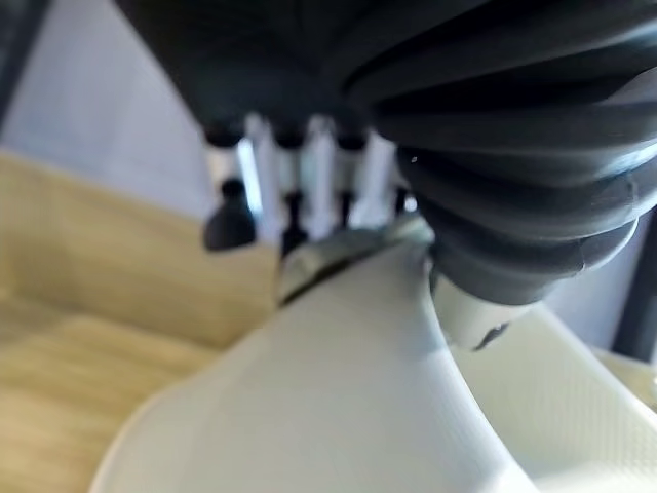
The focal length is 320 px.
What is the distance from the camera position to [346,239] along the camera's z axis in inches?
4.29

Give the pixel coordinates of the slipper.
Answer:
[339,390]

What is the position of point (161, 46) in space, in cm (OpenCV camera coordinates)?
(-4.1, -5.2, 7.6)

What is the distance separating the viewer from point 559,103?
0.176 ft

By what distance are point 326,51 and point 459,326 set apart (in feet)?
0.263

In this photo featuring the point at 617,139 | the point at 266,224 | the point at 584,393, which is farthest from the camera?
the point at 266,224

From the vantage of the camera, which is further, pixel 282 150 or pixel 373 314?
pixel 282 150

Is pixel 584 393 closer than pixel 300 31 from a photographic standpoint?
No

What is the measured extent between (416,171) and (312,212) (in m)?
0.075

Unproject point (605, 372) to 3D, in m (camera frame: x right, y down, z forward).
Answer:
(0.089, 0.036, 0.107)

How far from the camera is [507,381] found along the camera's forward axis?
0.115 metres

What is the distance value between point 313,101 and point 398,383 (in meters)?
0.081

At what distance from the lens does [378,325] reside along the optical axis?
0.257ft

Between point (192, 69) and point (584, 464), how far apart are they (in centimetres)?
16.6

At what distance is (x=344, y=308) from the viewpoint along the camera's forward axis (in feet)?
0.279

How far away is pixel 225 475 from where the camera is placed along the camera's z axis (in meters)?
0.093

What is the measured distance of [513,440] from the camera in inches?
4.42

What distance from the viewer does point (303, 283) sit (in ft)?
0.342
